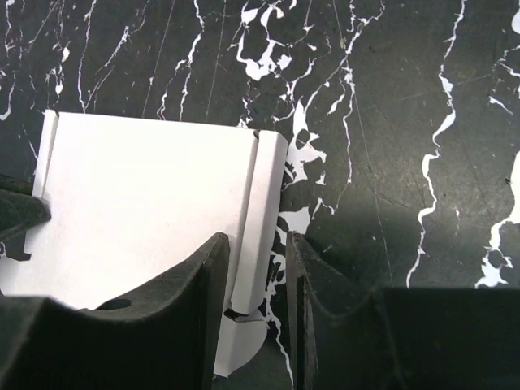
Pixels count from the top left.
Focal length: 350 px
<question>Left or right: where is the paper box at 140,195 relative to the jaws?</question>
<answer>left</answer>
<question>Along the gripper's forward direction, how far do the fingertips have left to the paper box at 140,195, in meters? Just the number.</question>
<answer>0.027</answer>
